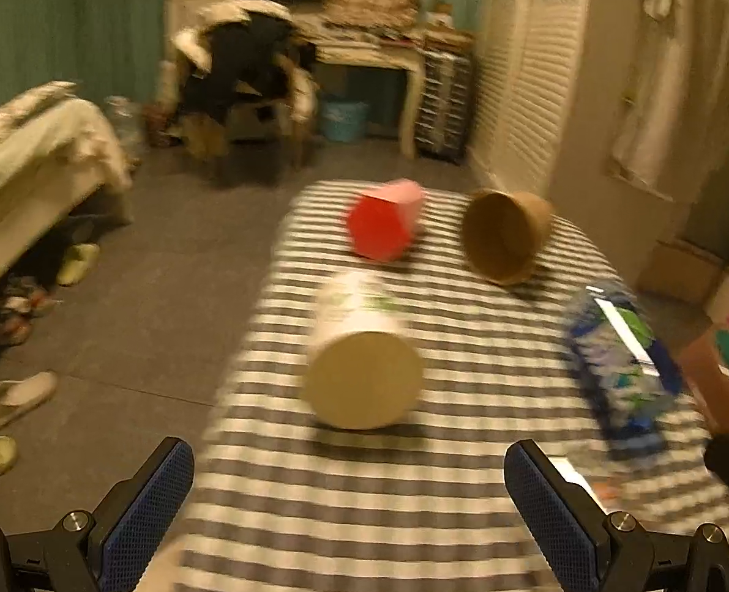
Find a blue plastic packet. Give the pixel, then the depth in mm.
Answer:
(623, 369), 202 mm

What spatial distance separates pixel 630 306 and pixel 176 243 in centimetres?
139.5

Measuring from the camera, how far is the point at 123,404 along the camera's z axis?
0.730 metres

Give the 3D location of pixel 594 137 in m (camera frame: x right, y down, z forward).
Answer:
(0.760, -0.544, 1.001)

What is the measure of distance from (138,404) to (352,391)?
77.9 cm

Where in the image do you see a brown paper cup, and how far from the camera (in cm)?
(507, 234), 37.9 cm

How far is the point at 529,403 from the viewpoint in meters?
0.235

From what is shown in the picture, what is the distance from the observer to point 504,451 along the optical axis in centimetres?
20.4

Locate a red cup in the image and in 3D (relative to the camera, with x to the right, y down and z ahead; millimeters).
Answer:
(384, 219), at (18, -68, 328)

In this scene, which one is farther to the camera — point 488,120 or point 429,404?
point 488,120

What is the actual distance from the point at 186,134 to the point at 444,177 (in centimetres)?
141.4

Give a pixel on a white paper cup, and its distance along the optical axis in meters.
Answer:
(363, 356), 0.181 meters

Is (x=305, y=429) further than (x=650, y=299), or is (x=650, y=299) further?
(x=650, y=299)

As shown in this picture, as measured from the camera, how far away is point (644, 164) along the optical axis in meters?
0.975

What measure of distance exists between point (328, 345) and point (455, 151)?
7.459 feet

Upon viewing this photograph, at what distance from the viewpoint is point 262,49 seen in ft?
3.934

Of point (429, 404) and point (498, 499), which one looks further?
point (429, 404)

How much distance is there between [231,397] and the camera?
0.716ft

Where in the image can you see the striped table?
(363, 528)

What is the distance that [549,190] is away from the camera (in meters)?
1.151

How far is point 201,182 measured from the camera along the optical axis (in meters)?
1.738

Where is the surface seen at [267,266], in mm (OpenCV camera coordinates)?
(-316, -98, 1201)
